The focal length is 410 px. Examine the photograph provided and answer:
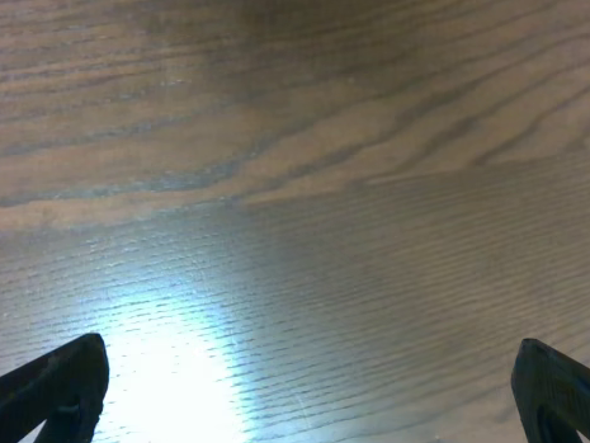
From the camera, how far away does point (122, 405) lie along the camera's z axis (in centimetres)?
24.5

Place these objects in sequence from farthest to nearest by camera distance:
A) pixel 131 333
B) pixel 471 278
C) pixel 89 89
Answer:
pixel 471 278 > pixel 131 333 > pixel 89 89

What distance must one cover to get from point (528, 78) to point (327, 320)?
7.56 inches

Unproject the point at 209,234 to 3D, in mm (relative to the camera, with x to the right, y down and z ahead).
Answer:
(-48, 7, 236)

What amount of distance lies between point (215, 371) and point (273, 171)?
0.407ft

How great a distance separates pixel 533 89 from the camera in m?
0.245

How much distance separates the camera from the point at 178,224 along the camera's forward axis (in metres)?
0.233

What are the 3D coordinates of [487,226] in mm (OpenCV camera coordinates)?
(122, 3, 256)

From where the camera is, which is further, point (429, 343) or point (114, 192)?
point (429, 343)

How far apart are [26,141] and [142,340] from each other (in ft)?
0.408

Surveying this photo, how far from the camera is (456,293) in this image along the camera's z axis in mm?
260

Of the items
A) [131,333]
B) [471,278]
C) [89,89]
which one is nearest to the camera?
[89,89]

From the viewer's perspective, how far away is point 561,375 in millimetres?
77

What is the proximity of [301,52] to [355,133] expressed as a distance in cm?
5.4

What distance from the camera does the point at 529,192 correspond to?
256 mm

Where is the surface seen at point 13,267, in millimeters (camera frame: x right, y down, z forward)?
(-152, 25, 227)

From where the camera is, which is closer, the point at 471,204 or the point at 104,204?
the point at 104,204

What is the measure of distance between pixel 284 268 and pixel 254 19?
0.139 m

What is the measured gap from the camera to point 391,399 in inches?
10.47

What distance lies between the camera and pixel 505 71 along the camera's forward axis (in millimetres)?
241

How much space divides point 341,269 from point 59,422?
18.1cm

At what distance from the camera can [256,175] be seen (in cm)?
23.4

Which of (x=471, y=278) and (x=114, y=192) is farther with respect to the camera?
(x=471, y=278)
